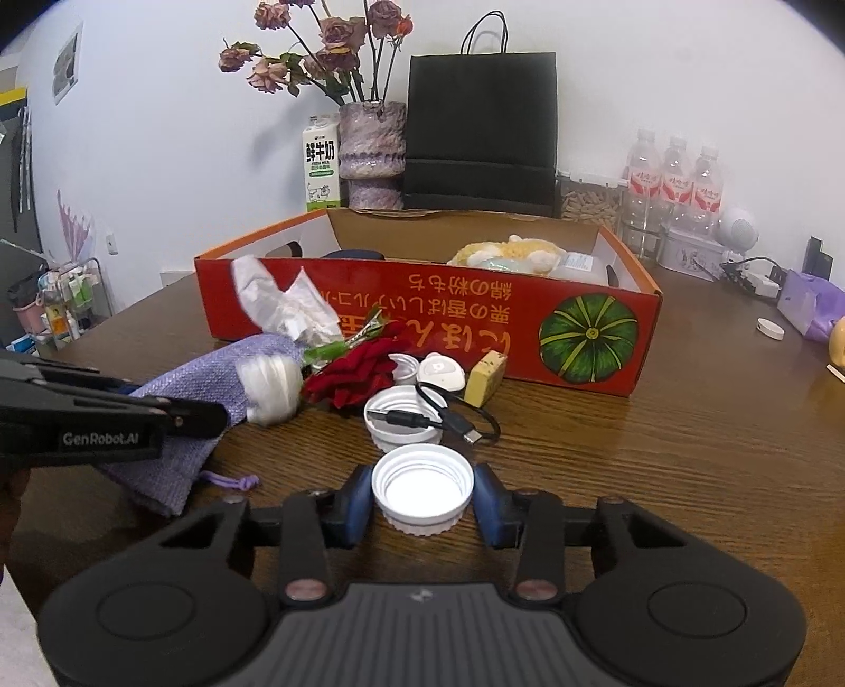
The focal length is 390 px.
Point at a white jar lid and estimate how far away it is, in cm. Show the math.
Pixel: (423, 485)
Edges: (422, 444), (422, 535)
Apparent size = 535 - 444 = 91 px
Actual size ≈ 3.6 cm
Depth = focal length · actual size / apparent size = 390 · 3.6 / 91 = 15.4 cm
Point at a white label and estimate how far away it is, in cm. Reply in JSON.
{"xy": [576, 261], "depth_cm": 25.1}
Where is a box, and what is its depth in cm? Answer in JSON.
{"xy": [462, 313], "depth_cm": 22.9}
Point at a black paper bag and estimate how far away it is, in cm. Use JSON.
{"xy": [482, 115], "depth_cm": 52.7}
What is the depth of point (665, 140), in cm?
50.7
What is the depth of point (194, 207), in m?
0.96
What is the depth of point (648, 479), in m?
0.17
